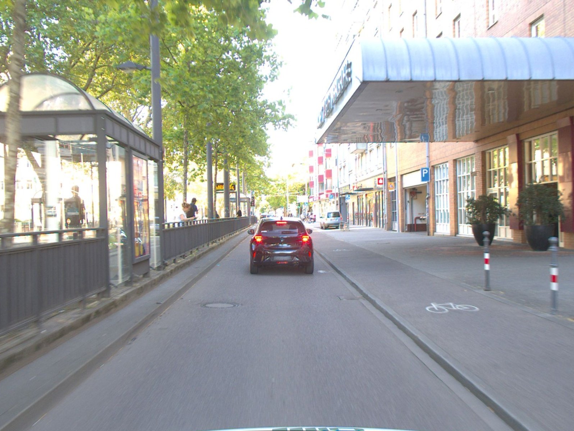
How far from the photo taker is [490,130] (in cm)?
2494

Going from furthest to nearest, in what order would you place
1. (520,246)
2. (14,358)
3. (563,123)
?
1. (520,246)
2. (563,123)
3. (14,358)

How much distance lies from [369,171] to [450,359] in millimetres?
47654

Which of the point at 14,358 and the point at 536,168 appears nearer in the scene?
the point at 14,358

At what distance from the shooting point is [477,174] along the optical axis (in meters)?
26.4

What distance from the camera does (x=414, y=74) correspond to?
1419cm

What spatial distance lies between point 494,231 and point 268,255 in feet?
36.9

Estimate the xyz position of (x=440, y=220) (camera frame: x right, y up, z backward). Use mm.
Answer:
(8785, -264, -33115)

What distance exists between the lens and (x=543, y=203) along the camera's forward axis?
1807 centimetres

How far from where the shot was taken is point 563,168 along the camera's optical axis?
18848 millimetres

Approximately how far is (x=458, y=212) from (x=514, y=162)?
7619mm

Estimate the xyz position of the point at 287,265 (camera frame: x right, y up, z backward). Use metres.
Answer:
(0.02, -1.19, -14.41)

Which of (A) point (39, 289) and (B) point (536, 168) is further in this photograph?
(B) point (536, 168)

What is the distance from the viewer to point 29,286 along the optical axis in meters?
5.69

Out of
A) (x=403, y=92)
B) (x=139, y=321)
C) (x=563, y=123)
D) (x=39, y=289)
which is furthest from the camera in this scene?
(x=563, y=123)

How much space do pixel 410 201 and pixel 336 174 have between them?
3521 cm

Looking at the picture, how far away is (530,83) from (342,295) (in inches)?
293

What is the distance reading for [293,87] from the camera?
19.6 m

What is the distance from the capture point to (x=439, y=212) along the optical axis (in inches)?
1301

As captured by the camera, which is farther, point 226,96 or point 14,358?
point 226,96

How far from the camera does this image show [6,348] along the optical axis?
17.1 feet

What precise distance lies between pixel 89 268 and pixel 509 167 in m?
19.2

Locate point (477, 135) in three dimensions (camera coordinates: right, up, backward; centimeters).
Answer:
(790, 317, -2401)
